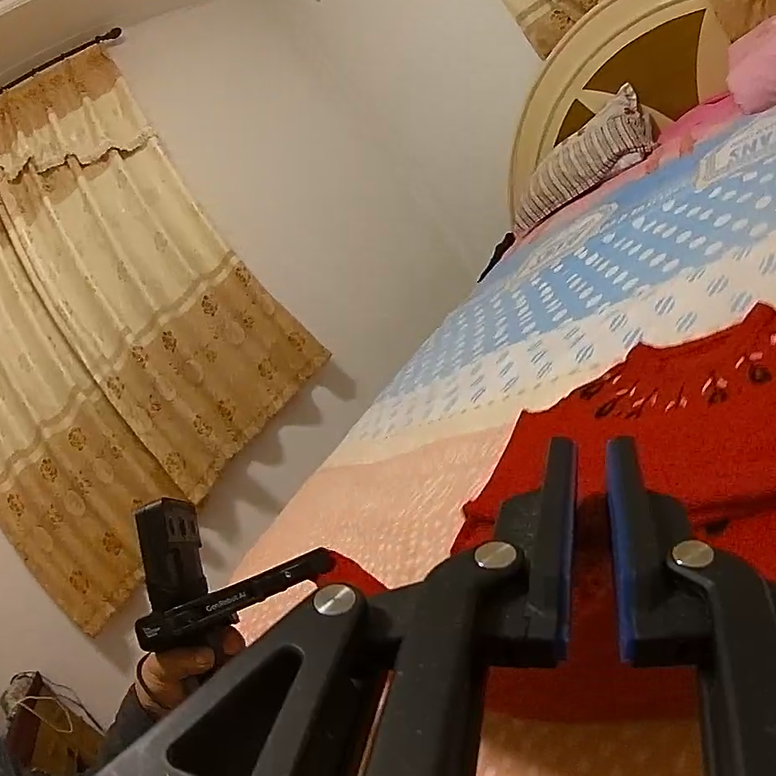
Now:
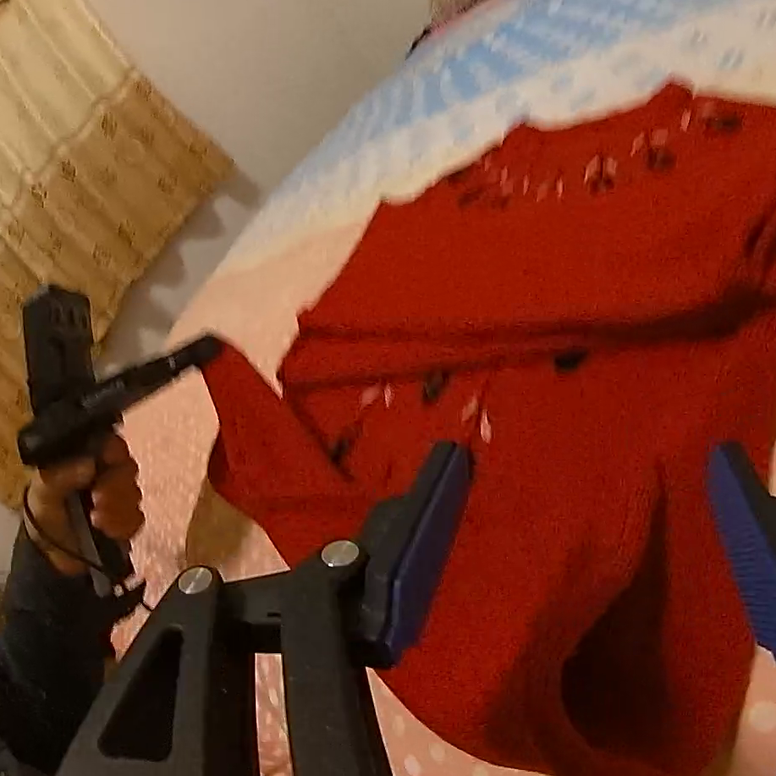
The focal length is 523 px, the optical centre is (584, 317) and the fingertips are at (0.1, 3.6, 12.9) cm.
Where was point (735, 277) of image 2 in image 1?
out of view
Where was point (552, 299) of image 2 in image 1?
[688, 487]
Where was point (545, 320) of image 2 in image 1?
[685, 502]
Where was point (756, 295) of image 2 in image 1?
out of view
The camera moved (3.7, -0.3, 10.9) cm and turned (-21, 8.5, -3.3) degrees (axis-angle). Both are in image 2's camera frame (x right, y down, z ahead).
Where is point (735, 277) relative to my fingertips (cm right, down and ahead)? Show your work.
In image 1: out of view, so can't triangulate
Estimated depth ≈ 18.6 cm
Right of the camera ≈ 5.6 cm
Down from the camera ≈ -1.5 cm
Offset = (right, down, depth) - fingertips = (5.6, -1.5, 18.6) - (0.1, 3.6, 12.9) = (5.5, -5.1, 5.7) cm
Between the fingers? no
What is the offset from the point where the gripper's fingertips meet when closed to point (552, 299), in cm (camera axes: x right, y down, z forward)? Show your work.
In image 1: (688, 487)
Lens distortion: too large to triangulate
Estimated depth ≈ 25.0 cm
Right of the camera = (x - centre x) × depth / focal length = (552 - 584) × 25.0 / 523 = -1.5 cm
Down from the camera = (y - centre y) × depth / focal length = (299 - 317) × 25.0 / 523 = -0.9 cm
Offset = (right, down, depth) - fingertips = (-1.5, -0.9, 25.0) - (0.1, 3.6, 12.9) = (-1.6, -4.5, 12.1) cm
Between the fingers? no
